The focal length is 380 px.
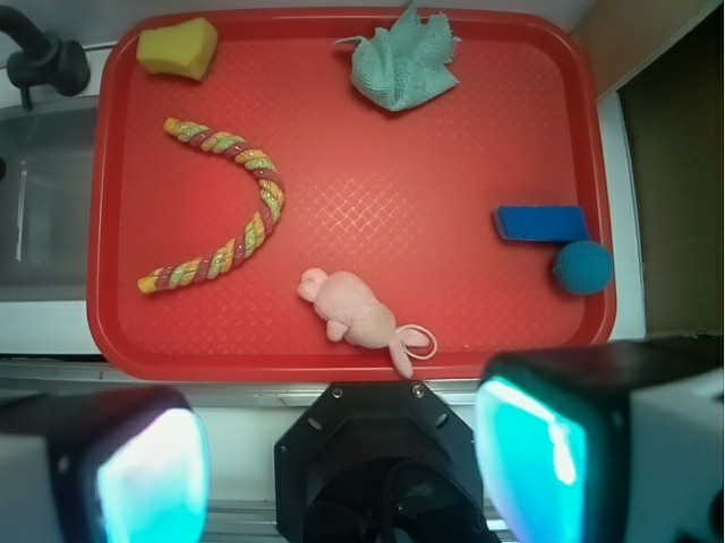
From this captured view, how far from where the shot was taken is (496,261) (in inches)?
11.74

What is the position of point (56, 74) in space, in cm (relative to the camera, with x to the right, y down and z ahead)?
(-23.7, -16.7, 28.1)

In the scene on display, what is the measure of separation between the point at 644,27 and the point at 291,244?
30.7 cm

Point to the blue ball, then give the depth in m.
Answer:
[583,268], 0.274 m

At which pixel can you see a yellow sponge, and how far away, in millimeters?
(179, 48), 290 millimeters

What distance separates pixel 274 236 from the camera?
297mm

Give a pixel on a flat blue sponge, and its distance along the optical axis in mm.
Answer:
(540, 224), 289 mm

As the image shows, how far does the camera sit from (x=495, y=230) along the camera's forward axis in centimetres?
30.0

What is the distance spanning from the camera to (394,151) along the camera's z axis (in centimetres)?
30.4

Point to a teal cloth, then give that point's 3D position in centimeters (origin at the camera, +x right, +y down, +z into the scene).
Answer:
(402, 62), at (4.7, -17.2, 29.3)

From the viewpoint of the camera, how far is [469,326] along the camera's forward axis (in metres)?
0.29

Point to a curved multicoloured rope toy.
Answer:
(252,235)

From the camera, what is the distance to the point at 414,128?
0.31m

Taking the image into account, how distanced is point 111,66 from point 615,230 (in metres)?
0.45

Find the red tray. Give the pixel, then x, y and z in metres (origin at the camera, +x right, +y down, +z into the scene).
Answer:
(341, 135), at (-0.002, -0.116, 0.305)

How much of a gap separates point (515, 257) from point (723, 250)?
150 millimetres

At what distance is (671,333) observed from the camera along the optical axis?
0.954 ft

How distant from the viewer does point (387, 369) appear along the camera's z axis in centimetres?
27.7

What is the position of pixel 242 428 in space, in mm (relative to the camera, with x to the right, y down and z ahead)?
(-81, 121, 294)

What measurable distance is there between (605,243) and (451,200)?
128 millimetres
